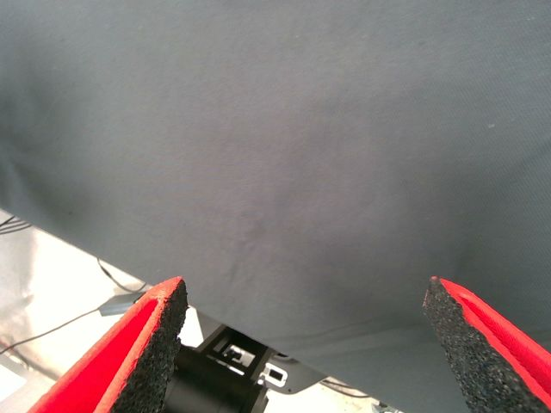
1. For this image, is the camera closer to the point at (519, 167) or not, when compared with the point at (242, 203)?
Yes.
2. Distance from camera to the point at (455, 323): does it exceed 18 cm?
No.
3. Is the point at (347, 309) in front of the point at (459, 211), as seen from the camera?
No.
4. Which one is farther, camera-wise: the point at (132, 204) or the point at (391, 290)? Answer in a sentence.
From the camera's viewpoint, the farther of the point at (132, 204) and the point at (391, 290) is the point at (132, 204).
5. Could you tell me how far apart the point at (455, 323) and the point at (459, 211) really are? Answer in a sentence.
The estimated distance from the point at (459, 211) to the point at (455, 323) is 10.0 cm.
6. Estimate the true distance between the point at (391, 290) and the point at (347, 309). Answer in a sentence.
The Euclidean distance from the point at (391, 290) to the point at (347, 309) measures 2.9 cm.
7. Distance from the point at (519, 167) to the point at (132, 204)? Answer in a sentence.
distance from the point at (132, 204) to the point at (519, 167) is roughly 22.6 cm
